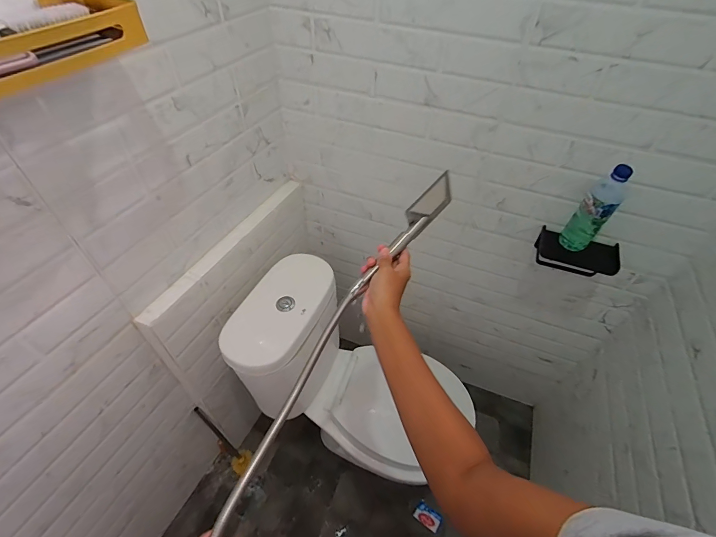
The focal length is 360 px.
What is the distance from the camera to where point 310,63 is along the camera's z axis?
32.87 inches

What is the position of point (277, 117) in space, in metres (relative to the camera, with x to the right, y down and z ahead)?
(-0.218, -0.408, 0.967)

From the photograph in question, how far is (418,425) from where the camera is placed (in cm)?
43.3

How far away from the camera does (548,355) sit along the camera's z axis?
1216 mm

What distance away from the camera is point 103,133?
572 mm

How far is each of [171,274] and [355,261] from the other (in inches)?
24.02

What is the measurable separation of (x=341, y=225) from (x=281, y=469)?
0.90 meters

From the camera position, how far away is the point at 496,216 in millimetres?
941

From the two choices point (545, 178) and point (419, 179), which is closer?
point (545, 178)

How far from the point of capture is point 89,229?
0.61 meters

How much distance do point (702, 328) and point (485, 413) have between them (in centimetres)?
88.4

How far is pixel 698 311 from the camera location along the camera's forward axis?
0.74 m

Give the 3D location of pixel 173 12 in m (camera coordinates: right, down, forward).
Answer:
(-0.312, -0.432, 0.605)

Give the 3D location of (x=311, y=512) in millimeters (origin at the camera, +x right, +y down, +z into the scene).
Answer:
(-159, 832, 1221)

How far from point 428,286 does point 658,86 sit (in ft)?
2.46

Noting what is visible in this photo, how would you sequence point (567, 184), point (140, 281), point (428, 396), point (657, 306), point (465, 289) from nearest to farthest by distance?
point (428, 396) < point (140, 281) < point (567, 184) < point (657, 306) < point (465, 289)

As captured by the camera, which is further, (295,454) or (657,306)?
(295,454)

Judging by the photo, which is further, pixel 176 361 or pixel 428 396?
pixel 176 361

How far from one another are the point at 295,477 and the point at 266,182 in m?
1.02

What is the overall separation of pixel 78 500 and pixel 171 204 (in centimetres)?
67.8

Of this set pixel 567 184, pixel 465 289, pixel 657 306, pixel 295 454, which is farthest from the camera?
pixel 295 454

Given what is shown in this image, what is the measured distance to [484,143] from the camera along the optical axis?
83.1 cm

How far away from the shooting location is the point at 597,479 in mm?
880
